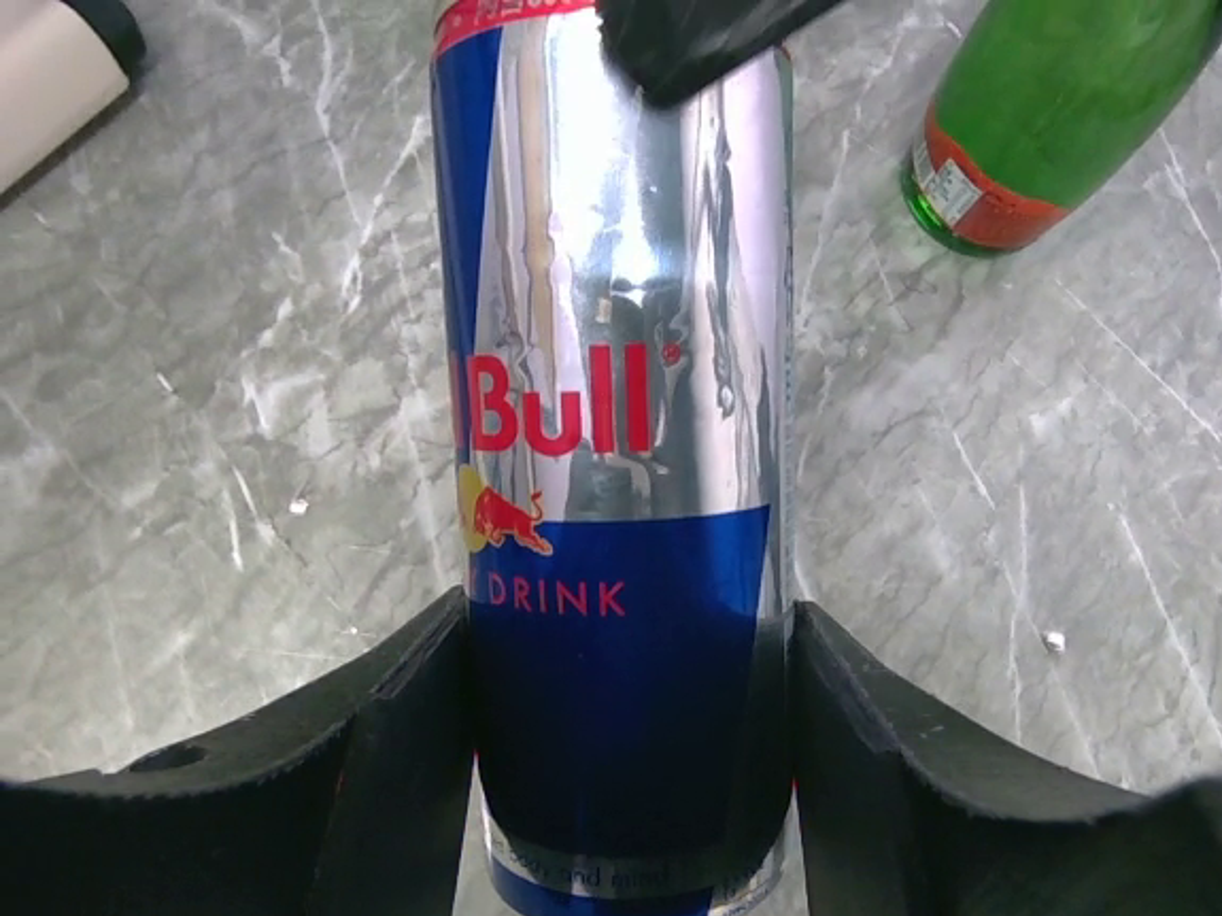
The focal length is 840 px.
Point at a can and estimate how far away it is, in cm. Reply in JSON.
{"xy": [617, 234], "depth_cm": 10.4}
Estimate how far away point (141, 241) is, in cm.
25.6
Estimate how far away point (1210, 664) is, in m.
0.288
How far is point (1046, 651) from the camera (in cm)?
27.7
